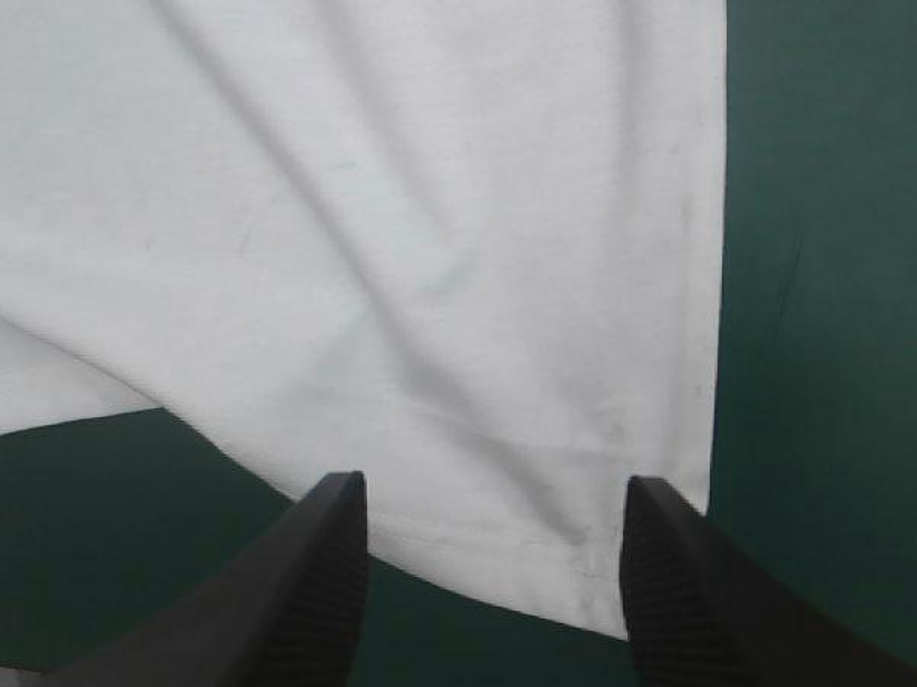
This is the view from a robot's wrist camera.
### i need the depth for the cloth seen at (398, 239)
around 22.2 cm

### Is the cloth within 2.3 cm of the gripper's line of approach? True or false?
false

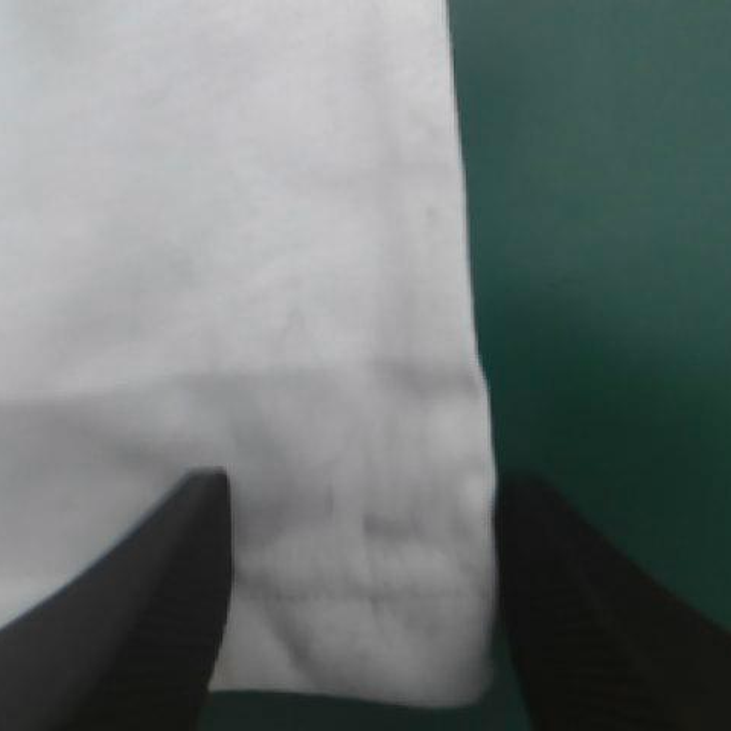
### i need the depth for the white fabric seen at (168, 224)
around 11.1 cm

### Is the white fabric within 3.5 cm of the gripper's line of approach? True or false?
false

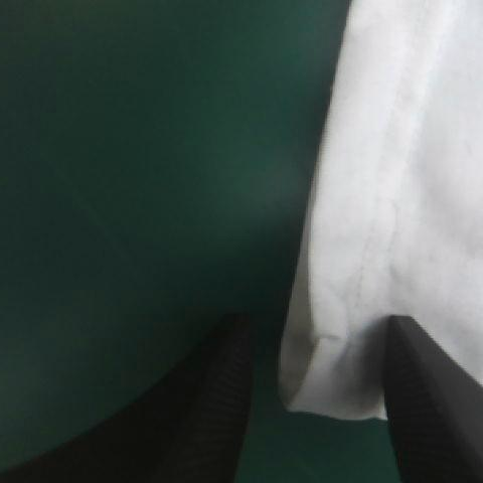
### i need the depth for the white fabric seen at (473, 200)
around 10.7 cm

